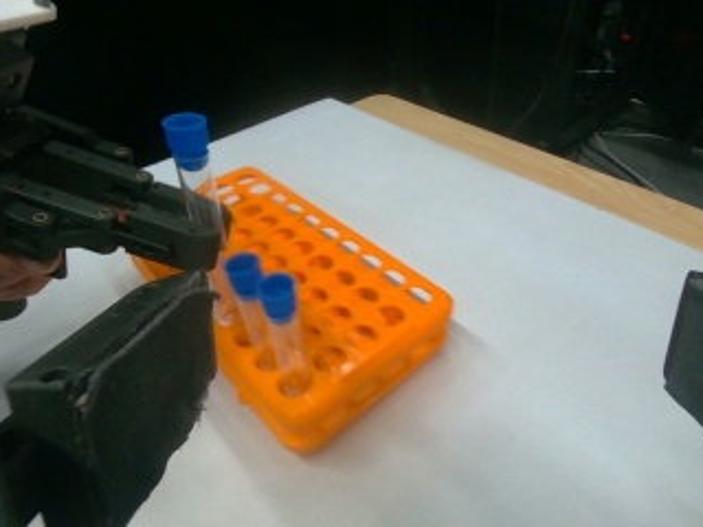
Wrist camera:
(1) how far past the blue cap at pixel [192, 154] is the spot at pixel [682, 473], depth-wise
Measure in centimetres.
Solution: 5.9
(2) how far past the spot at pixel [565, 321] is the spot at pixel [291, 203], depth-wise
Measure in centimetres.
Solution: 6.7
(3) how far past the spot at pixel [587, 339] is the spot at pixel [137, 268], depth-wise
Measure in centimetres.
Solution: 8.2
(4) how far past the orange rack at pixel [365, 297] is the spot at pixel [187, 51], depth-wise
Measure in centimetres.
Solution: 78.7
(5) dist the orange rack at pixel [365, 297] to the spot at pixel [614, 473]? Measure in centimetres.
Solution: 16.9
